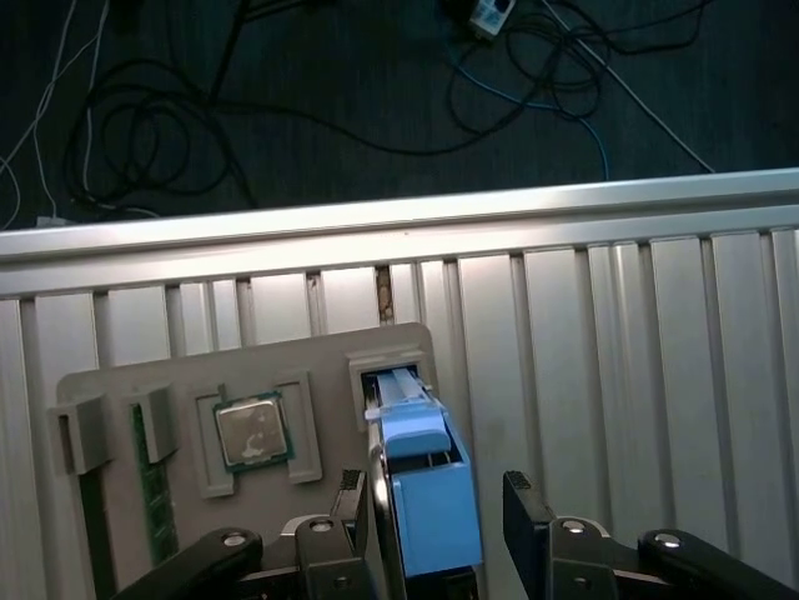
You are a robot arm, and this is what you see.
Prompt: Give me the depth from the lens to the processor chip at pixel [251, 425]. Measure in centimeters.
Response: 26.2 centimeters.

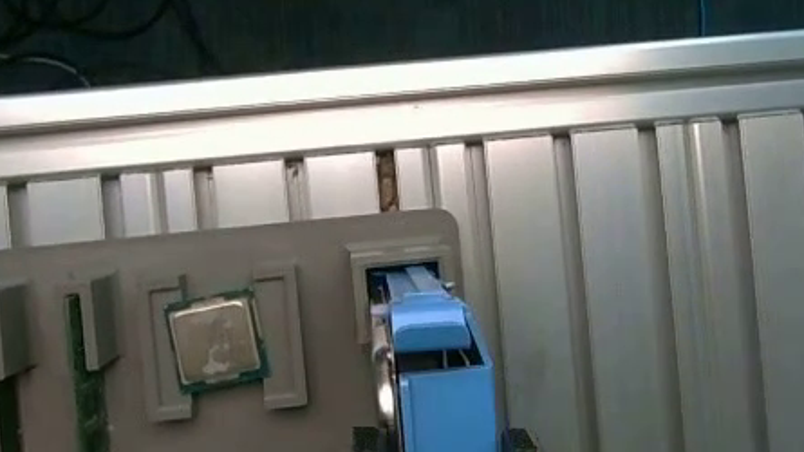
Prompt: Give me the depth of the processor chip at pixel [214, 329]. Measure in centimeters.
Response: 29.4 centimeters.

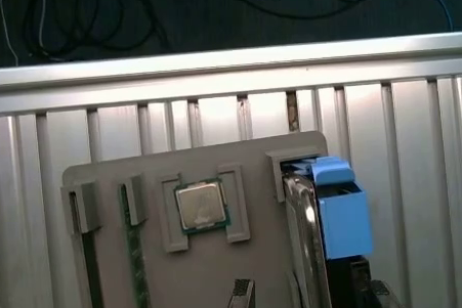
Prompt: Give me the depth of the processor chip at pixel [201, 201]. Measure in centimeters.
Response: 30.7 centimeters.

